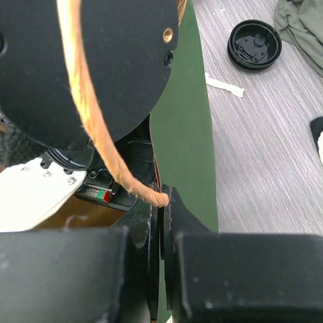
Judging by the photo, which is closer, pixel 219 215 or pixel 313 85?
pixel 219 215

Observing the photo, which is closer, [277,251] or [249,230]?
[277,251]

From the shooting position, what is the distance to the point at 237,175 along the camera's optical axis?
1.366 ft

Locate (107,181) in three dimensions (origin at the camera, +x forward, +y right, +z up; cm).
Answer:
(16.2, -3.3, -1.2)

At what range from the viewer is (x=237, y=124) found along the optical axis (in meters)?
0.439

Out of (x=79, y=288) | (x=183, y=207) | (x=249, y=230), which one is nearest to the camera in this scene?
(x=79, y=288)

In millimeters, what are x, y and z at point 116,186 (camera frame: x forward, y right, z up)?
(165, -28, -16)

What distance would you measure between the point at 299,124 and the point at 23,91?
450 mm

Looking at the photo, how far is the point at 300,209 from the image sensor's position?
394 millimetres

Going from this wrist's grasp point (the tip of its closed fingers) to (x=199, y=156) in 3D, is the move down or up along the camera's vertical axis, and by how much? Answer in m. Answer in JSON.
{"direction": "up", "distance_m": 0.022}

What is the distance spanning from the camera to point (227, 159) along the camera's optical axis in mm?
424

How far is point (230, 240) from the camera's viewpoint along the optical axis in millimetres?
34

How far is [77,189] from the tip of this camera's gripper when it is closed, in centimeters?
5.3

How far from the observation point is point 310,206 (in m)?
0.394

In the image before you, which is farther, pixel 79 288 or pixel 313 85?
pixel 313 85

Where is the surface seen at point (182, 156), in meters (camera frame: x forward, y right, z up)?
(0.180, 0.014, 0.003)

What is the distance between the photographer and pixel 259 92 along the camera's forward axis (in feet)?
1.479

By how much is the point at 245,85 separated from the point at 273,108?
0.062 metres

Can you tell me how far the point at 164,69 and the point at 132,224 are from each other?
0.193 ft

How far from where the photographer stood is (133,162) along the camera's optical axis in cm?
17.4

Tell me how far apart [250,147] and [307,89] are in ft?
0.484

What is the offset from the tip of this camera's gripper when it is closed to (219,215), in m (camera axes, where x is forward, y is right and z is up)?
(0.253, 0.088, -0.065)

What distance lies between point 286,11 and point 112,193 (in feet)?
1.602

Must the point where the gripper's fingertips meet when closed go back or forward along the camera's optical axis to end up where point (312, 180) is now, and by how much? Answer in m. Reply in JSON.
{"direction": "forward", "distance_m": 0.255}

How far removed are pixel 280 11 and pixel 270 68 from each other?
0.109 m

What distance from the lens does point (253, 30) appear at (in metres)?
0.458

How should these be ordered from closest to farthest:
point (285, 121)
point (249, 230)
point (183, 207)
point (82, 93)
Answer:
point (82, 93)
point (183, 207)
point (249, 230)
point (285, 121)
